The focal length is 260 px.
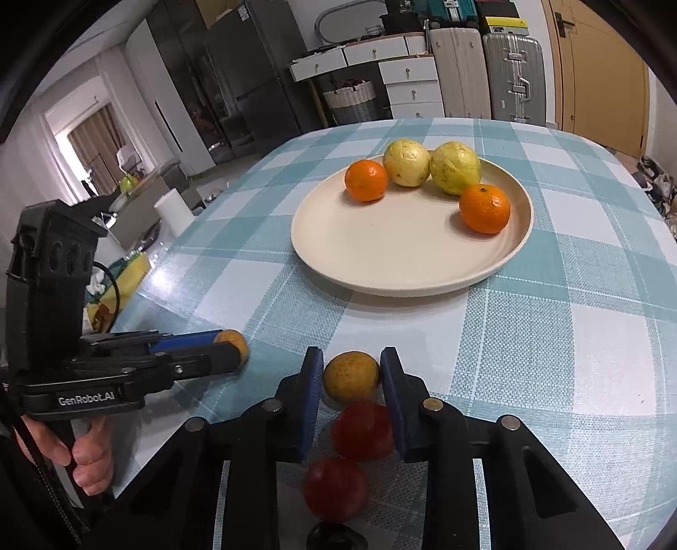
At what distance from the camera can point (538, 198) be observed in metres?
0.192

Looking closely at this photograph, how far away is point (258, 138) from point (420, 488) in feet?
7.847

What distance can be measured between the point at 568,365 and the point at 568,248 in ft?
0.331

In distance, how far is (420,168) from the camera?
0.695 feet

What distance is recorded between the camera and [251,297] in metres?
0.208

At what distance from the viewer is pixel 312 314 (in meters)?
0.178

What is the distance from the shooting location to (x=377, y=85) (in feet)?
4.458

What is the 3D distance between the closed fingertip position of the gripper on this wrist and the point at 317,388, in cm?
3.2

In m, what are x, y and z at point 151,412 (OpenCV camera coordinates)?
(-0.173, 0.104, 0.157)

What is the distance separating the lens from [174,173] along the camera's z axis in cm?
124.6

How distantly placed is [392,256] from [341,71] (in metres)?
2.125

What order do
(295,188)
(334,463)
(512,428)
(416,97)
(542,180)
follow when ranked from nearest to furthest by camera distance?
1. (512,428)
2. (334,463)
3. (542,180)
4. (295,188)
5. (416,97)

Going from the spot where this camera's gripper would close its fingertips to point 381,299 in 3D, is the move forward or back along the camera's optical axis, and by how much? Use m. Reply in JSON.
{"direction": "forward", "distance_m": 0.041}

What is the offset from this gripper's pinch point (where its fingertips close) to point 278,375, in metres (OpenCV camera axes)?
(-0.047, 0.016, 0.025)

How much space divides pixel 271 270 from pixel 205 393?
118 millimetres

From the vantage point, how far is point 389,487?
0.097 m

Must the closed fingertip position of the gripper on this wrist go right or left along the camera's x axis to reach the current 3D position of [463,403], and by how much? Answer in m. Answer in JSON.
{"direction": "right", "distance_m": 0.056}

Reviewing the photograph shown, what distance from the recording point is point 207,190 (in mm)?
2027

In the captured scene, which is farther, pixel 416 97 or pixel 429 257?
pixel 416 97

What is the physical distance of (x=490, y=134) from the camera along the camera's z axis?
0.306 meters

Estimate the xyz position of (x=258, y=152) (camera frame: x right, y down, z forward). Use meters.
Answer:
(-0.875, -1.328, 2.099)

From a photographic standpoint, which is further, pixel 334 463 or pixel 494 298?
pixel 494 298

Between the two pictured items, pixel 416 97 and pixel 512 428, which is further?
pixel 416 97

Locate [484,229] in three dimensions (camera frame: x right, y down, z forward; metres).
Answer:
(0.095, -0.046, 0.164)

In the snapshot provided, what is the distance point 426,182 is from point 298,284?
16.3 cm

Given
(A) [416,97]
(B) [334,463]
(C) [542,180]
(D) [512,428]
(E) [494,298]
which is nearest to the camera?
(D) [512,428]

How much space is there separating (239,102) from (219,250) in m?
2.125
